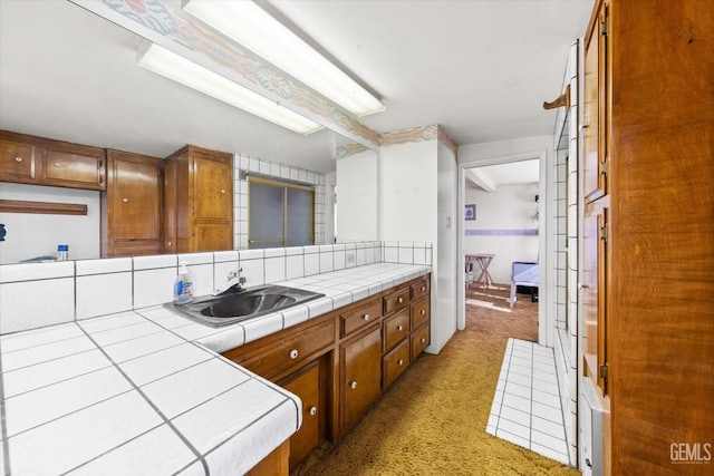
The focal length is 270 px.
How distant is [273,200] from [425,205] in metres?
1.43

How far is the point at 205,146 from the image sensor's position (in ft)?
4.14

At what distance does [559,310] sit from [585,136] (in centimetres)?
182

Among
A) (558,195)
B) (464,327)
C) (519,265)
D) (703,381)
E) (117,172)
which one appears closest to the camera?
(703,381)

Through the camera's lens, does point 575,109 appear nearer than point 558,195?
Yes

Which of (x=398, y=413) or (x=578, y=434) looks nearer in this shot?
(x=578, y=434)

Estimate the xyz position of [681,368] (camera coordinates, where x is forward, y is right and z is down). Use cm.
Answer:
(67, 81, 33)

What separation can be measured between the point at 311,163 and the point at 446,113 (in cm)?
121

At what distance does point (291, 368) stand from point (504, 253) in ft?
18.8

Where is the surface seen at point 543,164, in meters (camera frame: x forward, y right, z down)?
(2.65, 1.84, -0.72)

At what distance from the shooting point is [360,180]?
7.97ft

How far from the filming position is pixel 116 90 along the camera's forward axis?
3.31ft

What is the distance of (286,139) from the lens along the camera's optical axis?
5.55 ft

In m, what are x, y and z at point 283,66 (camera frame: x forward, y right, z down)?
(1.49, -0.41, -0.95)

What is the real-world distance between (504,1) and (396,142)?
1480 mm

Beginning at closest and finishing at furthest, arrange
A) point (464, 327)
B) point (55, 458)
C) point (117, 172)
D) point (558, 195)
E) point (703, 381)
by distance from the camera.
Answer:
point (55, 458) → point (703, 381) → point (117, 172) → point (558, 195) → point (464, 327)

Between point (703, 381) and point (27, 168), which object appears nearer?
point (703, 381)

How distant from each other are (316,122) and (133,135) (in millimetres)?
1067

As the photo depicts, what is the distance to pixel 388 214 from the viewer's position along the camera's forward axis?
8.70 ft

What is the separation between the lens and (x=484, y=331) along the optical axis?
3.08 meters

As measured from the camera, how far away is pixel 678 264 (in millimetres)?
676

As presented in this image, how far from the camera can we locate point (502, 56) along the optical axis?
1.49m

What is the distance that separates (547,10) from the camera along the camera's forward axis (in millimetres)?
1188
